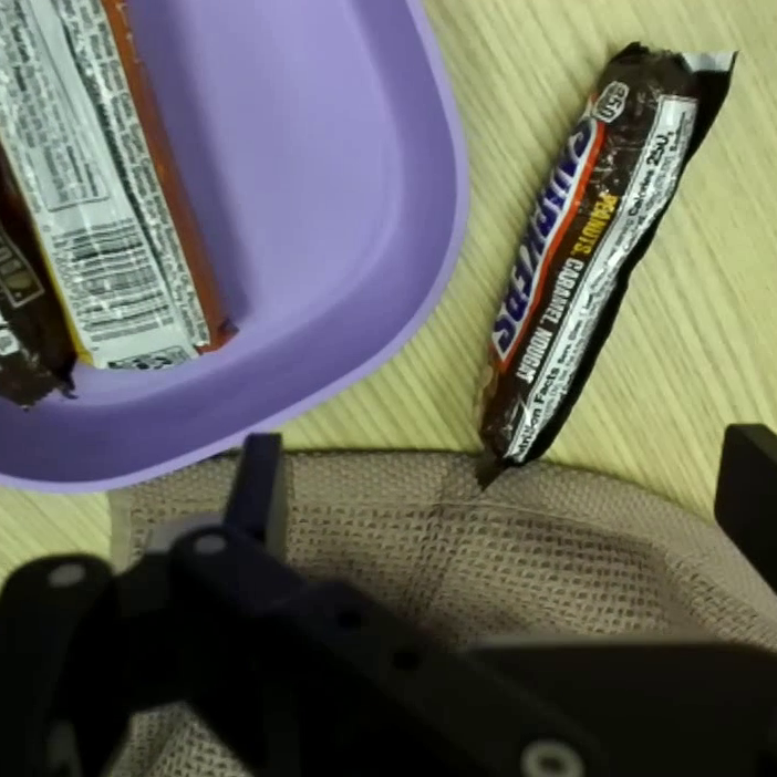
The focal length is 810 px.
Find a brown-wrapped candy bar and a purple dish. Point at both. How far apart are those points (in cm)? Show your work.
Brown-wrapped candy bar: pixel (660, 92), depth ≈ 21.3 cm
Purple dish: pixel (296, 64), depth ≈ 22.9 cm
Gap across the image ≈ 9.8 cm
Depth gap = 22.9 − 21.3 = 1.6 cm
Total distance = √(gap across the image² + depth gap²) = √(9.8² + 1.6²) = 9.9 cm
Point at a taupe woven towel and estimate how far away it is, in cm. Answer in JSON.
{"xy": [561, 553], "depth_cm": 28.2}
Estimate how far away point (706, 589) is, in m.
0.304
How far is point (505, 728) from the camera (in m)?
0.072
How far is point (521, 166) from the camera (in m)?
0.246
